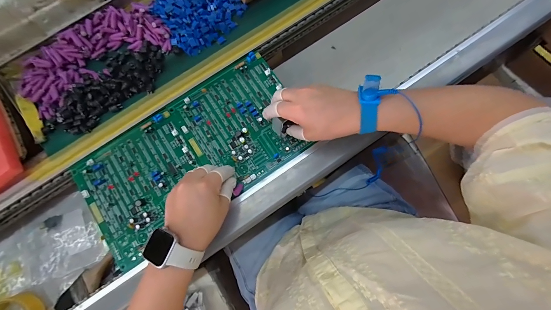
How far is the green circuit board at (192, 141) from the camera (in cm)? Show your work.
Endpoints: (90, 209), (283, 85)
Actual size ≈ 35.5 cm
Apparent size = sqrt((283 - 90)^2 + (209 - 85)^2) = 229 px
Focal length ≈ 260 px
Distance from the camera = focal length * actual size / apparent size = 260 * 35.5 / 229 = 40.3 cm
